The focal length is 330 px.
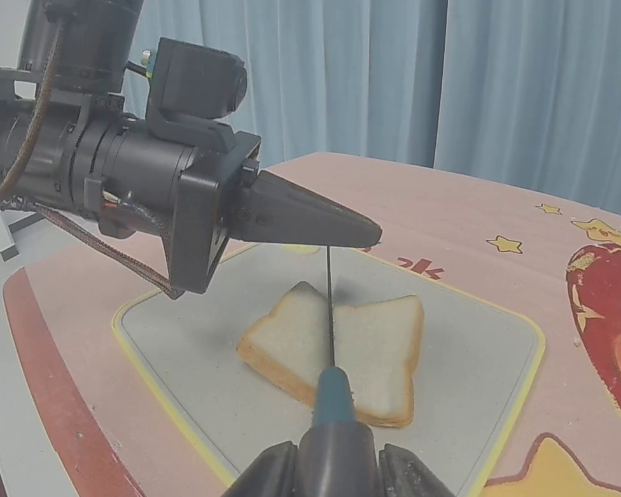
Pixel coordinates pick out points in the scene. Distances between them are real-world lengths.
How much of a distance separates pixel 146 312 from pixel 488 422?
239 millimetres

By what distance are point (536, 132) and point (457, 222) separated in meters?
0.72

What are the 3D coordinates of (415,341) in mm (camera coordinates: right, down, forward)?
(58, 51, 171)

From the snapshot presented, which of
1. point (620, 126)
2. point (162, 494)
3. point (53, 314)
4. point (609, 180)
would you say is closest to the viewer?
point (162, 494)

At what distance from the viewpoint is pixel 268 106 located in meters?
1.39

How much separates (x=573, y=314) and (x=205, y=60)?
0.933 feet

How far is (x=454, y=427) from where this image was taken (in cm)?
13.8

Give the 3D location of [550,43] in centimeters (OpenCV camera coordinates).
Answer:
(62.8, -57.4, 68.2)

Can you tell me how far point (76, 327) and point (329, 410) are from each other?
238 mm

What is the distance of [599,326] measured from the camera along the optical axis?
0.19 m

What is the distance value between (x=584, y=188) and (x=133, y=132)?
3.417 ft

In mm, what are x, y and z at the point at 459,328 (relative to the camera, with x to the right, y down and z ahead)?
(97, 52, 199)

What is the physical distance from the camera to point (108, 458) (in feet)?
0.44

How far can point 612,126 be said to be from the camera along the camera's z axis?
2.099 ft

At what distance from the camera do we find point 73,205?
146 millimetres

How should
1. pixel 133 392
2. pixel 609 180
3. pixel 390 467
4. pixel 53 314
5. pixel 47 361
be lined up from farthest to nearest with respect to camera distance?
pixel 609 180
pixel 53 314
pixel 47 361
pixel 133 392
pixel 390 467

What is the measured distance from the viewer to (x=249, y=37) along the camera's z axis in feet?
4.26

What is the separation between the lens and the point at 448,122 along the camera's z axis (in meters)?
0.90

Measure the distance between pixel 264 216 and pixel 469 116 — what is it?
0.94 m

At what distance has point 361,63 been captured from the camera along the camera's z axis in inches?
40.45

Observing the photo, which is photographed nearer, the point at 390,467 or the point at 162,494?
the point at 390,467

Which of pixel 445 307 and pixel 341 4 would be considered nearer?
pixel 445 307

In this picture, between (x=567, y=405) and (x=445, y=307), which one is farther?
(x=445, y=307)
